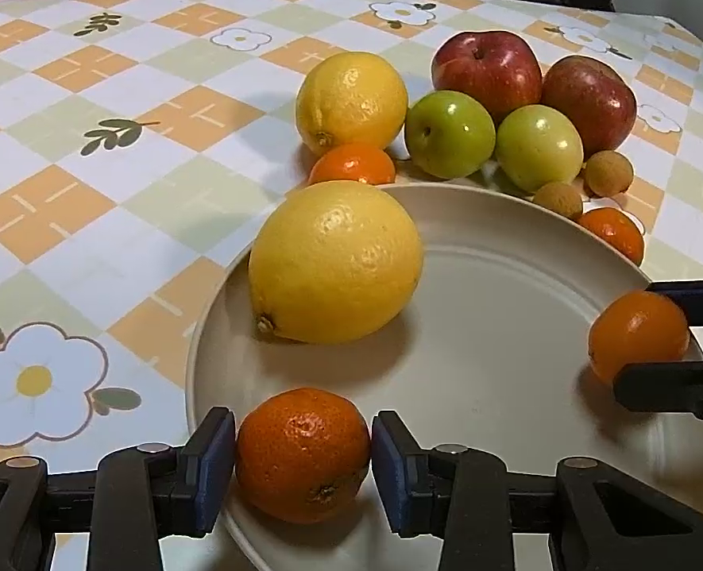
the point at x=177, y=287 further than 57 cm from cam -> No.
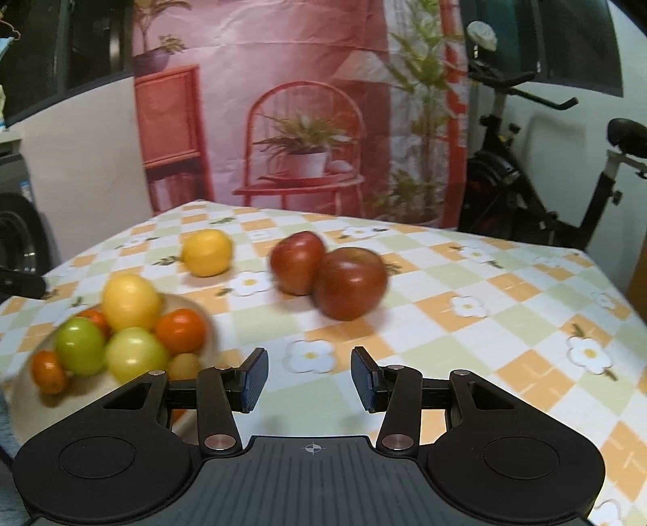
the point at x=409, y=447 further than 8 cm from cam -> No.
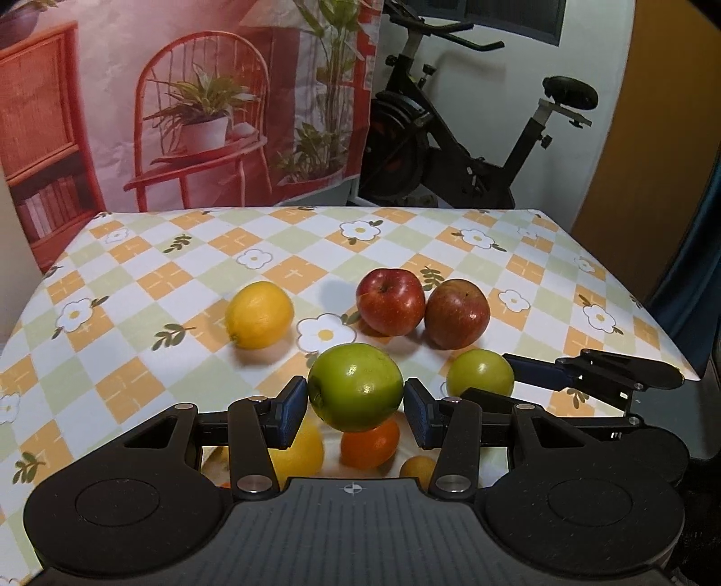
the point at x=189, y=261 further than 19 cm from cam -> Yes.
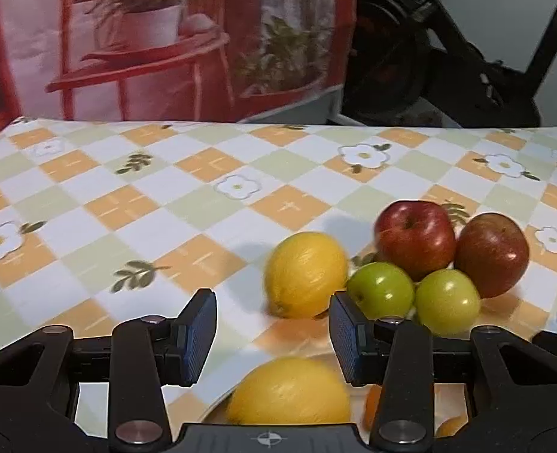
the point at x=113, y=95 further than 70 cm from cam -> Yes.
